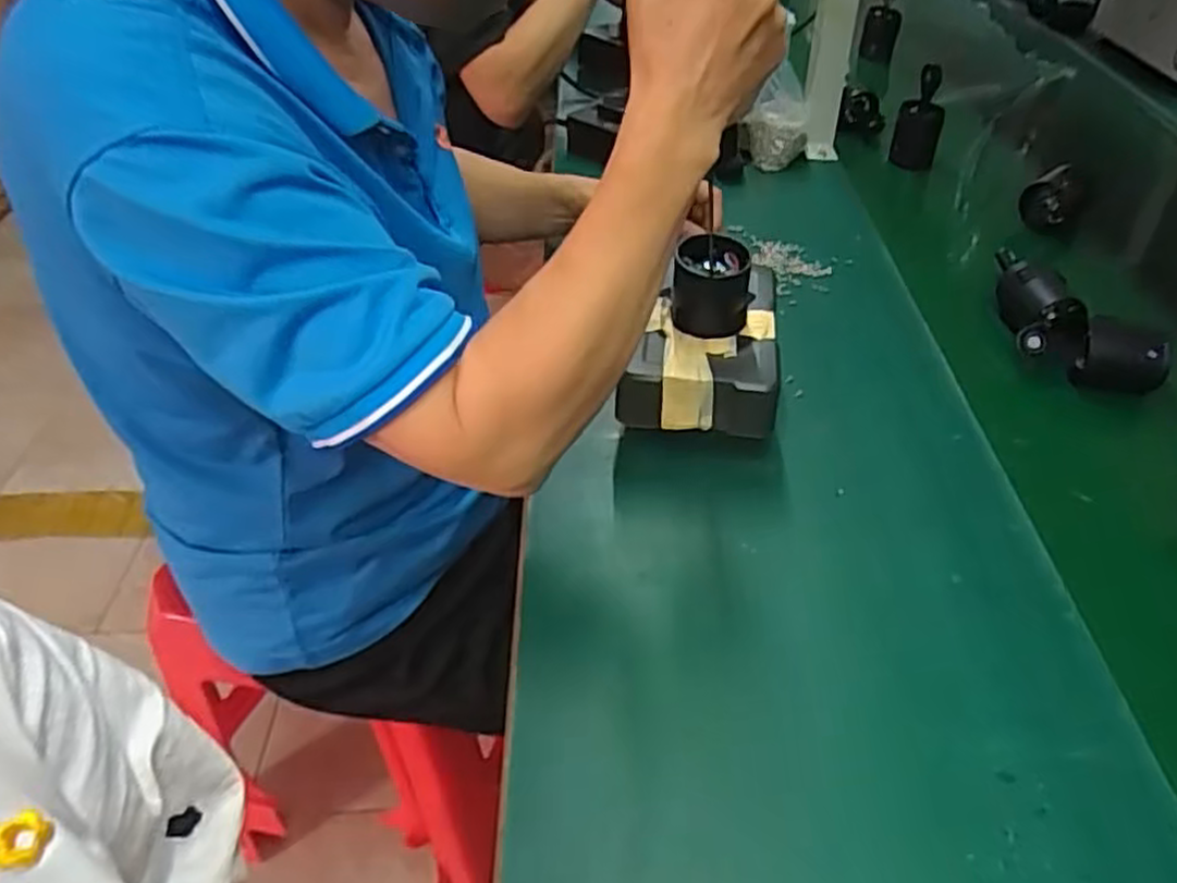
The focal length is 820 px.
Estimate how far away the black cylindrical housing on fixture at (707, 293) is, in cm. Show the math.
Opposite edges: (710, 233), (710, 339)
Physical size ≈ 7.6 cm
Size in pixels = 339 - 233 = 106 px
Distance = focal length * physical size / size in pixels = 820 * 7.6 / 106 = 58.8 cm
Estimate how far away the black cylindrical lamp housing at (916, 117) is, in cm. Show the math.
Opposite edges: (936, 63), (906, 170)
Physical size ≈ 13.4 cm
Size in pixels = sqrt((936 - 906)^2 + (170 - 63)^2) = 111 px
Distance = focal length * physical size / size in pixels = 820 * 13.4 / 111 = 99.0 cm
